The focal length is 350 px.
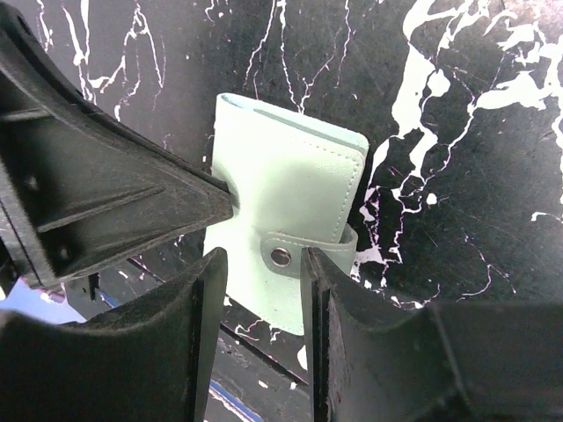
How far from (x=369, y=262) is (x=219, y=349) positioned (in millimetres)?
153

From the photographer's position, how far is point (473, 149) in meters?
0.12

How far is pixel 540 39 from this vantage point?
104 millimetres

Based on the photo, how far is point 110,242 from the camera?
149mm

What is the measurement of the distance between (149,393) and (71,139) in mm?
102

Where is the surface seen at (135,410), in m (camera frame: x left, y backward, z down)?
(0.026, -0.061, 0.035)

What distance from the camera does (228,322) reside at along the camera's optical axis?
0.24m

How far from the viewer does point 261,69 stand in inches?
6.13

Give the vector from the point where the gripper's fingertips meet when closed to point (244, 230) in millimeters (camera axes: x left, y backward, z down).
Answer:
(11, -26, -8)

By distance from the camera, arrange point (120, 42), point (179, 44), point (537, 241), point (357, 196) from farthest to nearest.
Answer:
point (120, 42), point (179, 44), point (357, 196), point (537, 241)

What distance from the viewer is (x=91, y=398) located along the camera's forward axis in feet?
0.16

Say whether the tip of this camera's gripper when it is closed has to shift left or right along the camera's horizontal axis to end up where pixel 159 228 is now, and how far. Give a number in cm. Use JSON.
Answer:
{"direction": "left", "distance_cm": 4.7}

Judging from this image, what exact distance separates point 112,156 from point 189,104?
0.211 ft

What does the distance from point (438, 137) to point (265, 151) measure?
6.9 cm

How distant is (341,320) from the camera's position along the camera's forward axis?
71mm

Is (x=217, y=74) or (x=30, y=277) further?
(x=217, y=74)

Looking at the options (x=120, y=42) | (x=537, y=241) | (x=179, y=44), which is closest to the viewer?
(x=537, y=241)

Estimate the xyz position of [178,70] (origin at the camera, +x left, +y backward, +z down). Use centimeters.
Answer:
(5.5, -18.1, -7.6)

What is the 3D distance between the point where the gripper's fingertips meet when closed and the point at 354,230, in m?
0.04

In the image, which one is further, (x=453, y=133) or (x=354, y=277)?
(x=354, y=277)

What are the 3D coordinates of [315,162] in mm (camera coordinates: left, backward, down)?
(-14, -141, -21)

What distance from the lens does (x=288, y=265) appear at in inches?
6.46

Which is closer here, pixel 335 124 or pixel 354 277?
pixel 335 124

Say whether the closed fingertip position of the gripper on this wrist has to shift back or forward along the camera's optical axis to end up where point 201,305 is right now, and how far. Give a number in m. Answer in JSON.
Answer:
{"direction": "back", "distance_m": 0.047}

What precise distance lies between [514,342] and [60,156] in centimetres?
14.5

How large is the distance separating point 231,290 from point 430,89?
0.464 feet

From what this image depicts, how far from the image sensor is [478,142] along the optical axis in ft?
0.40
